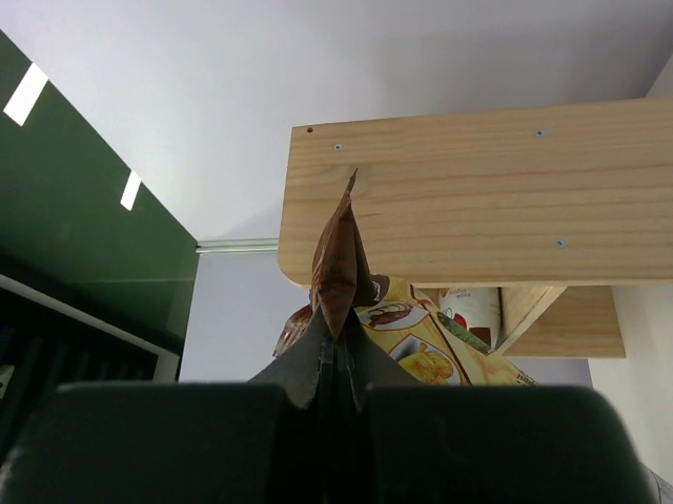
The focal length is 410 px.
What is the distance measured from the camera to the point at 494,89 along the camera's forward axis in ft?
2.012

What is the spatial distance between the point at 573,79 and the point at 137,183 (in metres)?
0.991

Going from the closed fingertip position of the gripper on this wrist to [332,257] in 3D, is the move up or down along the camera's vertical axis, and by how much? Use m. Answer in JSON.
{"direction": "up", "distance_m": 0.019}

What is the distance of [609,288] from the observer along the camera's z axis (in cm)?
72.1

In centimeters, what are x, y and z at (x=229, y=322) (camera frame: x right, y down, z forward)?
(-28.3, 17.0, 105.0)

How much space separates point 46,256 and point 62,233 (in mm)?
265

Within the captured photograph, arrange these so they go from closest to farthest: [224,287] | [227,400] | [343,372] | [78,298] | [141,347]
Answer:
[227,400], [343,372], [224,287], [78,298], [141,347]

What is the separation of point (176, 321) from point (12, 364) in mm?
779

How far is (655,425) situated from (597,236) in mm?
410

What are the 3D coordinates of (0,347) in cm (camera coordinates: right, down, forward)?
(-134.1, 35.7, 160.4)

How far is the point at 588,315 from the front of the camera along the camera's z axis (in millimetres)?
709

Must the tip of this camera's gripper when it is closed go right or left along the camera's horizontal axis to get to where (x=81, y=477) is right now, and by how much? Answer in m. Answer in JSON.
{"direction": "left", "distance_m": 0.017}

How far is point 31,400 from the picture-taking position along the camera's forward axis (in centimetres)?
174.4

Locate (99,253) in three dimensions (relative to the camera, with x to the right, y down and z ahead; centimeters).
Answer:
(-85.9, -1.0, 145.5)

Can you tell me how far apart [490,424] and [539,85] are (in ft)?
2.259

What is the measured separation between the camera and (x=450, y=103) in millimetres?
641

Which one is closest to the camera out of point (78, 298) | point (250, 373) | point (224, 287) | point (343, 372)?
point (343, 372)

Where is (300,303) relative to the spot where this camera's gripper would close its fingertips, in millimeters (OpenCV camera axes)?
(-99, 100, 885)

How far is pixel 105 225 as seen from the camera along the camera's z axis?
1.270 metres

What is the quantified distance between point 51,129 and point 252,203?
47.2 centimetres

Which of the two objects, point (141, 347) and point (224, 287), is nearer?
point (224, 287)

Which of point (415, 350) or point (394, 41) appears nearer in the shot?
point (415, 350)

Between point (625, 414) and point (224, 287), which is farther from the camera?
point (224, 287)

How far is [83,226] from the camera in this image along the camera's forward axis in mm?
1285

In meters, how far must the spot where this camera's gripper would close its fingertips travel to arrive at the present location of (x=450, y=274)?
0.256

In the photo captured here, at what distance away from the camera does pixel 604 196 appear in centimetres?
38.7

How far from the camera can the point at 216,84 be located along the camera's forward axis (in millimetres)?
638
